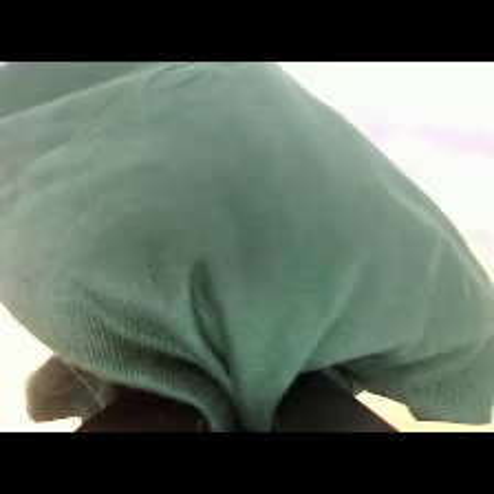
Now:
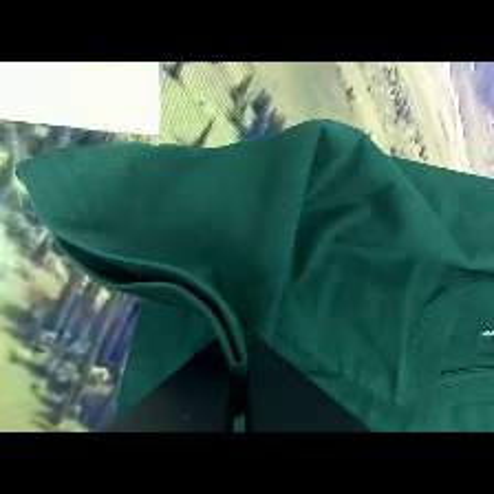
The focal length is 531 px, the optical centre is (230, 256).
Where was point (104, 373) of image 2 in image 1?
out of view
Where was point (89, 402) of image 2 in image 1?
out of view
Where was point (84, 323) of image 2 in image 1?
out of view
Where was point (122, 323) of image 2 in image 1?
out of view
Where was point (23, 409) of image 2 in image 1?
out of view
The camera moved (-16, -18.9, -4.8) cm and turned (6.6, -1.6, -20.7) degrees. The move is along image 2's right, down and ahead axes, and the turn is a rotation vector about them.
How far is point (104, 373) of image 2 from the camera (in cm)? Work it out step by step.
Same point in image 1: out of view, so can't triangulate
Depth by eye: about 27.3 cm
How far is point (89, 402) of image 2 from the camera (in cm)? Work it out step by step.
Same point in image 1: out of view, so can't triangulate
Depth by eye: about 27.2 cm
